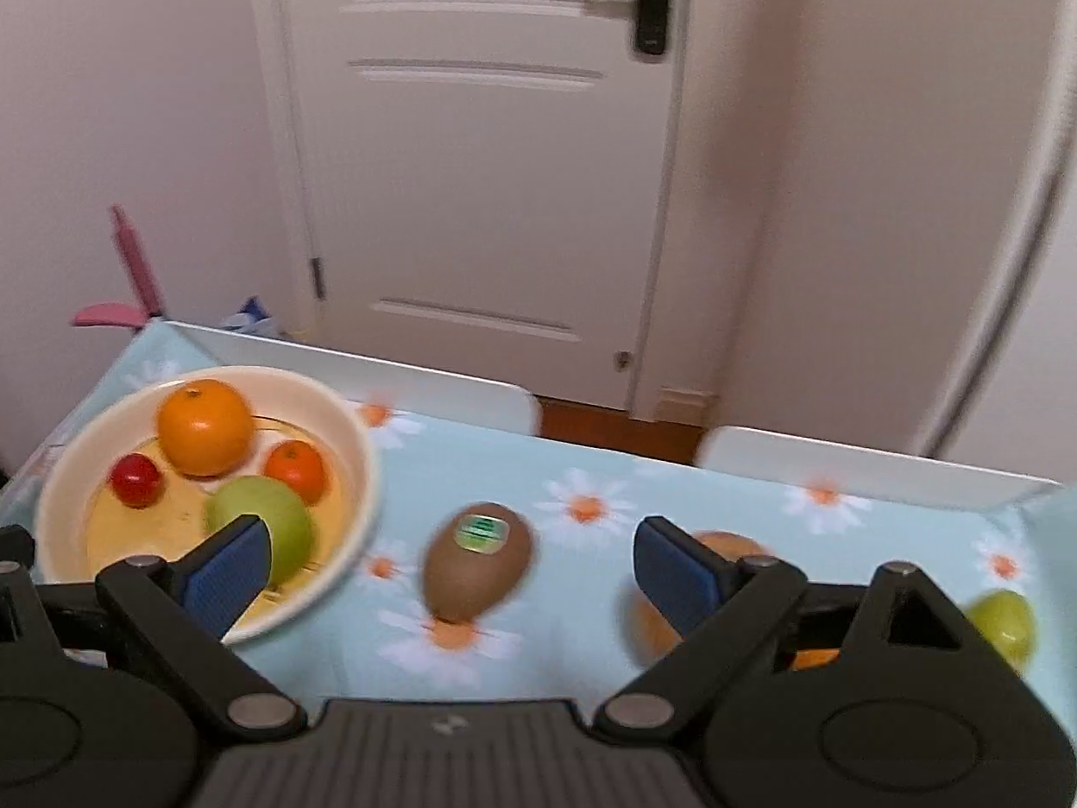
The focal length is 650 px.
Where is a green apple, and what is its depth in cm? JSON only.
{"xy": [264, 497], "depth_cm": 29.2}
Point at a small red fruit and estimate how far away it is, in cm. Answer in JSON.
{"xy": [135, 478], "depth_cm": 33.5}
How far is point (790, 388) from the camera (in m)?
0.79
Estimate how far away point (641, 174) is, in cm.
111.9
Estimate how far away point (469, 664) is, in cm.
28.1
